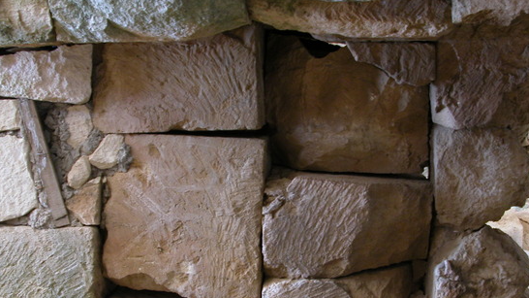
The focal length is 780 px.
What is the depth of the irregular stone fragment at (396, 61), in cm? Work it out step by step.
Endpoints: (348, 50), (435, 50)
Real size ≈ 30.5 cm
Size in the image = 435 - 348 = 87 px
Distance = focal length * real size / size in the image = 780 * 30.5 / 87 = 273.4 cm
